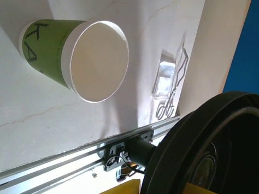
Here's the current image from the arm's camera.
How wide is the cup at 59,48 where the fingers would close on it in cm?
7.1
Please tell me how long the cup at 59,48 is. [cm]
11.9
